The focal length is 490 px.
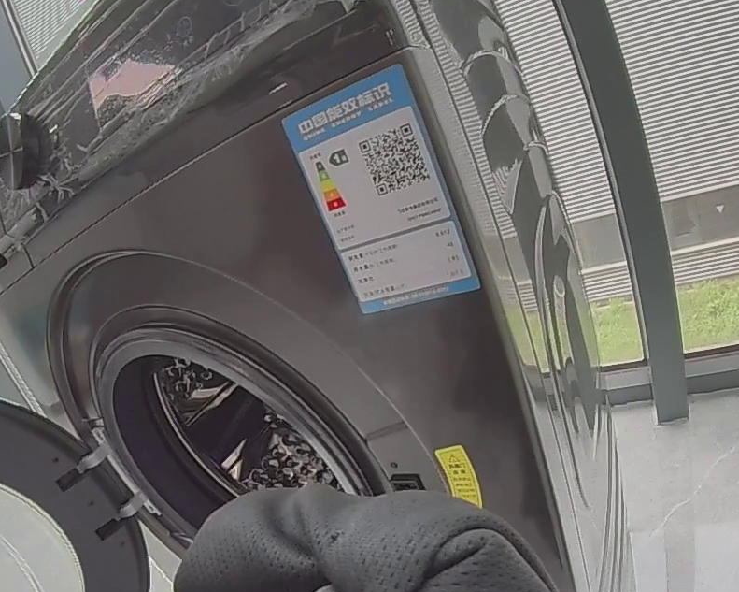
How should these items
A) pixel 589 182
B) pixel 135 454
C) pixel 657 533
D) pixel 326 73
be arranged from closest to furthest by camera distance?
pixel 326 73 < pixel 135 454 < pixel 657 533 < pixel 589 182

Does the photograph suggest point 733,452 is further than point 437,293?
Yes

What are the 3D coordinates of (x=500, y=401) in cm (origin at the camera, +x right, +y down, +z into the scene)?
(7.1, 5.7, 25.4)

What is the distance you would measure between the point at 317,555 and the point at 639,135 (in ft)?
2.710

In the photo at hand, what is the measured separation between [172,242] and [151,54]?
117mm

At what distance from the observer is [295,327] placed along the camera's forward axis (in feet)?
0.973

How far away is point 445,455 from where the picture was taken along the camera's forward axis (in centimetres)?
28.5

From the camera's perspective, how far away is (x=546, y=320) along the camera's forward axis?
29.7cm

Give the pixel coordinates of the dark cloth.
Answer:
(434, 591)

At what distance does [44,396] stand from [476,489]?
20.53 inches

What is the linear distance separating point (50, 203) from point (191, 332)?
0.152 metres

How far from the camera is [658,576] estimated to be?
0.588 metres

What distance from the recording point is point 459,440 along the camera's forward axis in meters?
0.277

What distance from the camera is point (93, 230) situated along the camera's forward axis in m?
0.329

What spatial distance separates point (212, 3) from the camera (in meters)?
0.213

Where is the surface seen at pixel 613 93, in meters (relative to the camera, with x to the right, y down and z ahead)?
(0.386, -0.327, 0.699)

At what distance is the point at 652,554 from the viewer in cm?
62.8

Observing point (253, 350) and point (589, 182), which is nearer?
point (253, 350)
